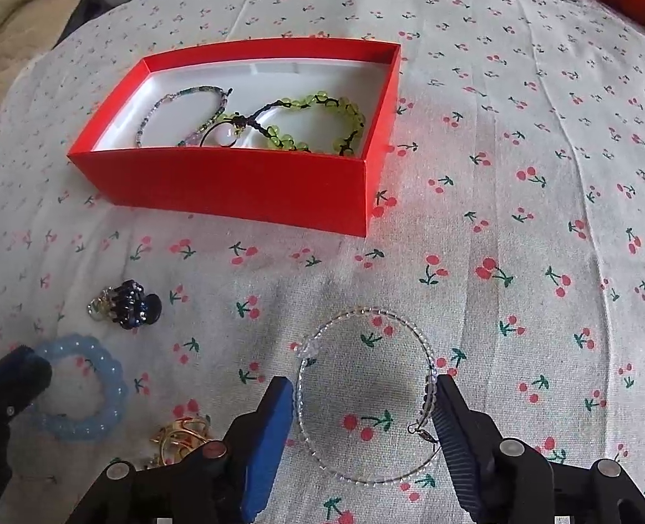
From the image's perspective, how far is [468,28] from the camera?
0.812 ft

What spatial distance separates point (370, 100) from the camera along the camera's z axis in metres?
0.156

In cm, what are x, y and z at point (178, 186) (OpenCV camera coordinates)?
(-7.4, -4.0, 16.1)

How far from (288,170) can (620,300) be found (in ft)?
0.575

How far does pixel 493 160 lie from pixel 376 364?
0.138m

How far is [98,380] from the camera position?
14.5 cm

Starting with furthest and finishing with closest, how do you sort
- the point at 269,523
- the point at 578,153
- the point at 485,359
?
the point at 578,153 > the point at 485,359 > the point at 269,523

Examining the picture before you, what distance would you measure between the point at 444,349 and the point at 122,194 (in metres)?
0.199

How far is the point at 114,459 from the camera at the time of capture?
0.402 feet

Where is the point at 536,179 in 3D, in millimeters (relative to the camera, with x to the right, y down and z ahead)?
(124, -52, 170)

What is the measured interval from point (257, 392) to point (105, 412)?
0.284 ft

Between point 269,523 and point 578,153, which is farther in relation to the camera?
point 578,153

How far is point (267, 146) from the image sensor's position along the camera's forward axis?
157 millimetres

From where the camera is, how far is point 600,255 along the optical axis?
0.462 ft

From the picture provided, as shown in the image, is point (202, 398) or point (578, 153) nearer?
point (202, 398)

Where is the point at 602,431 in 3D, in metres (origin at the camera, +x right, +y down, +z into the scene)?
(0.123, 0.073, 0.100)

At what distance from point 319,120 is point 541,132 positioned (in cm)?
15.1

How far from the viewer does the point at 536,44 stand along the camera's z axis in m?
0.234

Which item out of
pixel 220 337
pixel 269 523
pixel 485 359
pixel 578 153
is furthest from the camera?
pixel 578 153

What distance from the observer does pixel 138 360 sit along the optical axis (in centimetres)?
14.7

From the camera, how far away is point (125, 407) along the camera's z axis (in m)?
0.137

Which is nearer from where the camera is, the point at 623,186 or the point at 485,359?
the point at 485,359

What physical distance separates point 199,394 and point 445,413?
10.3cm
